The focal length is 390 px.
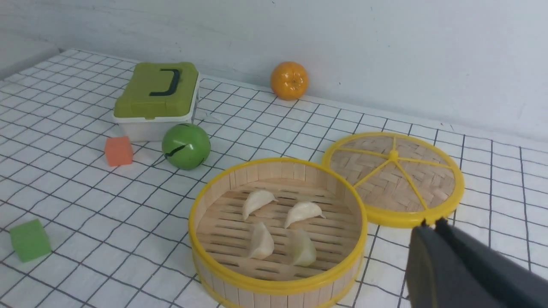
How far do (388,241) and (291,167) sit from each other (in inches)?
6.67

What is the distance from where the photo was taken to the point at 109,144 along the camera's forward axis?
0.64 metres

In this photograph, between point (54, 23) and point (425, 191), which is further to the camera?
point (54, 23)

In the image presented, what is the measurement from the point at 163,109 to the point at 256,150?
0.17m

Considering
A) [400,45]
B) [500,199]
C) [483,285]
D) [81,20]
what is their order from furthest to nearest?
[81,20] > [400,45] > [500,199] > [483,285]

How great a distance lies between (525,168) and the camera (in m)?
0.66

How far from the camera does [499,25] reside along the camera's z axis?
2.112 feet

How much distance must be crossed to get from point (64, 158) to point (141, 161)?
0.14m

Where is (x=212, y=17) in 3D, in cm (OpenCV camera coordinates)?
(-15.5, -31.7, 85.8)

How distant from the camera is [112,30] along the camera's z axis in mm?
998

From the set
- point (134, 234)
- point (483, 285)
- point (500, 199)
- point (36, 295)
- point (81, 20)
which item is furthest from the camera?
point (81, 20)

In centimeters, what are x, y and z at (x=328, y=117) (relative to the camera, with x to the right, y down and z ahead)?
(9.3, -8.8, 78.2)

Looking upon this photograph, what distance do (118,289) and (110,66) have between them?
0.67 m

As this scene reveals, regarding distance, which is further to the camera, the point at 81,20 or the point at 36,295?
the point at 81,20

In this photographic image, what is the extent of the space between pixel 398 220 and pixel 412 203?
37 mm

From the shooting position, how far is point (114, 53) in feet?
3.42

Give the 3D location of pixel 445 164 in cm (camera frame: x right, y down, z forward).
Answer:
(26.2, 0.6, 62.6)

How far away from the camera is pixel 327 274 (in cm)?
41.2

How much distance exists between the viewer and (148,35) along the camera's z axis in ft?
3.15

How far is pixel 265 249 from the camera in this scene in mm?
455

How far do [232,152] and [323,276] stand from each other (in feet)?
1.11

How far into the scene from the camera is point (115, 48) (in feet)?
3.38

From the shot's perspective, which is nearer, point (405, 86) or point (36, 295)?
point (36, 295)
